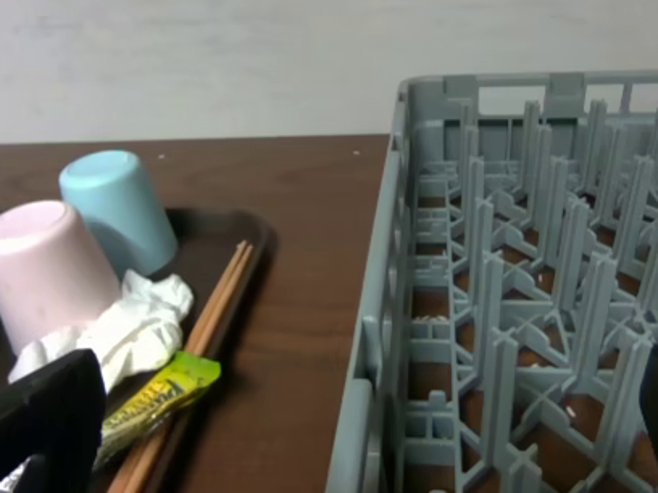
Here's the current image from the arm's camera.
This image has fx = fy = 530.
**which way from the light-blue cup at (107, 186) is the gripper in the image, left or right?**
Right.

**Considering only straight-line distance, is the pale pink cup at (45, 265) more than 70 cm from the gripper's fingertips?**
No.

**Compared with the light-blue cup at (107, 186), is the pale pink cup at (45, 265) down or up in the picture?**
Down.

